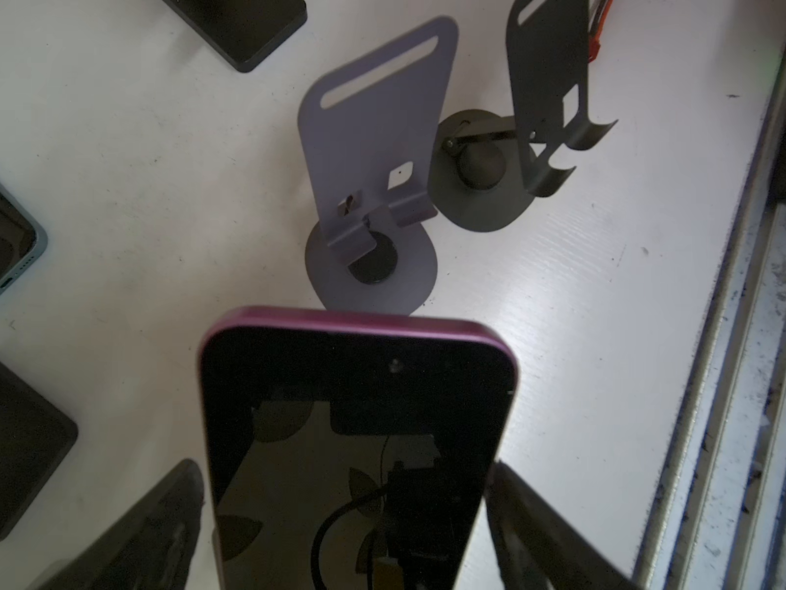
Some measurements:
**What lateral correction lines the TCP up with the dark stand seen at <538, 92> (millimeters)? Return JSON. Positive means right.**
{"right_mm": 89}

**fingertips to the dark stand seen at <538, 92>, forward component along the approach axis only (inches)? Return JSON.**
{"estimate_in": 4.4}

